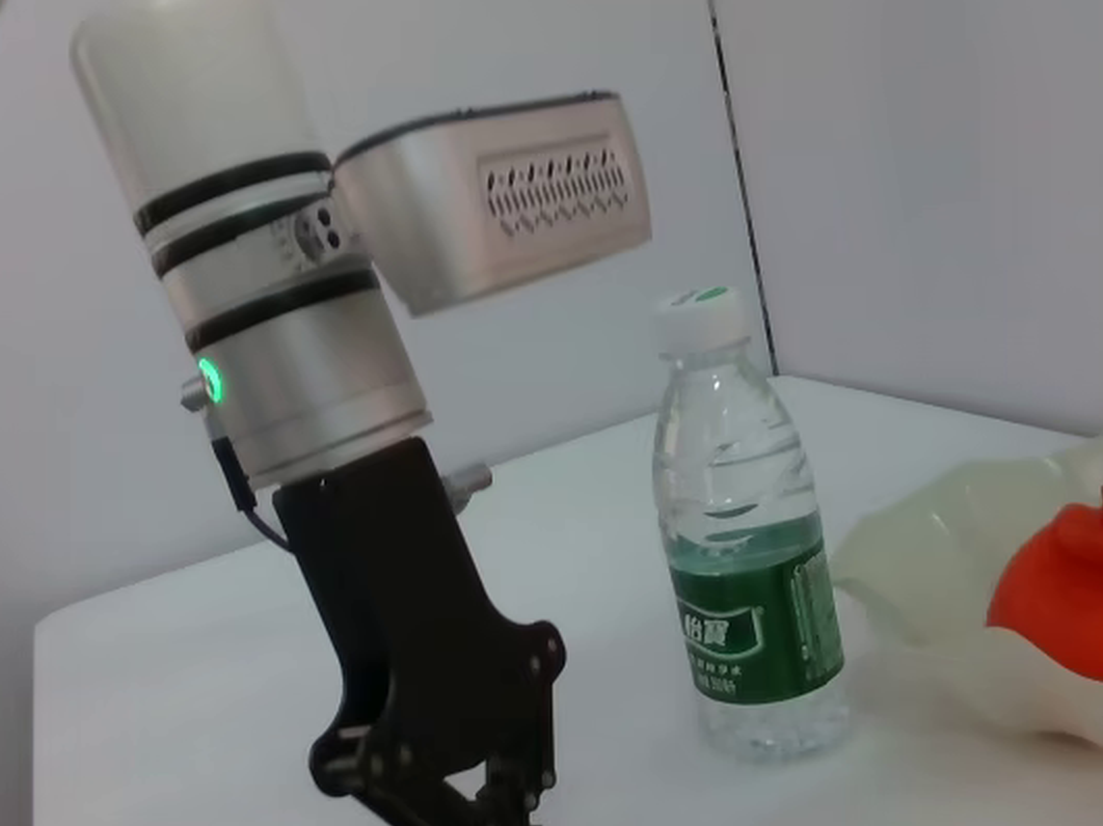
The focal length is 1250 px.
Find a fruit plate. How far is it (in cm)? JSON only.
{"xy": [925, 559], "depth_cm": 53.3}
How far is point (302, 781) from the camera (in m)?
0.544
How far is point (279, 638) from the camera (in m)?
0.719
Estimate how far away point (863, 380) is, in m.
0.971
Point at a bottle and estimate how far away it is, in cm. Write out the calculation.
Location: (736, 490)
Endpoints: (700, 290), (780, 759)
Span in pixels = √((780 − 700)² + (759 − 290)²) = 476 px
True span ≈ 17.5 cm
Distance = focal length × true span ÷ span in pixels = 1250 × 17.5 ÷ 476 = 46.0 cm
